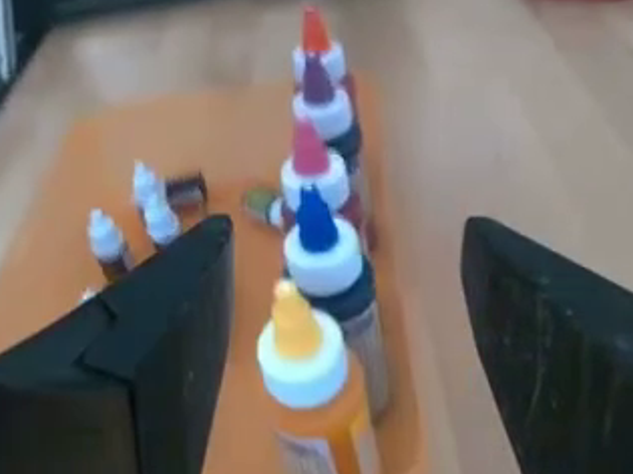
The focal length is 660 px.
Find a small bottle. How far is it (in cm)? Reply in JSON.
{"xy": [310, 370], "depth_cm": 19.0}
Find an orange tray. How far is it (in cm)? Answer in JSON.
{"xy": [218, 133], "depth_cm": 41.2}
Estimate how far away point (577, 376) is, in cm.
7.5
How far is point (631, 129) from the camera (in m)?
0.40
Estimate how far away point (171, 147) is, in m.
0.41
